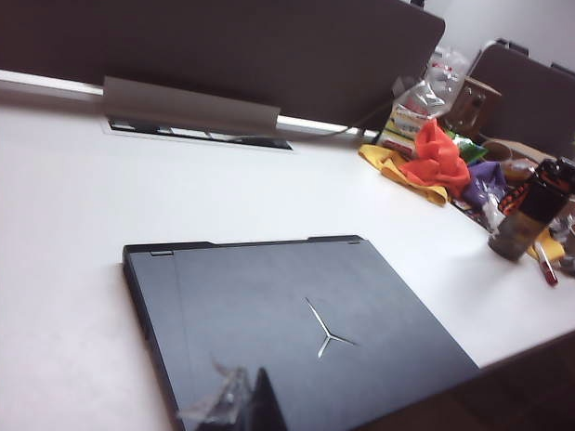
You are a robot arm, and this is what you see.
Between the spot at pixel (478, 58) and the spot at pixel (413, 181), the one that comes first in depth is the spot at pixel (413, 181).
The z-distance from the camera to the spot at pixel (32, 64) is 69.5 cm.
The spot at pixel (181, 228) lies at a distance from the spot at pixel (310, 358) of about 24.2 cm.
Of the spot at pixel (107, 275) and the spot at pixel (80, 400), the one sitting further away is the spot at pixel (107, 275).
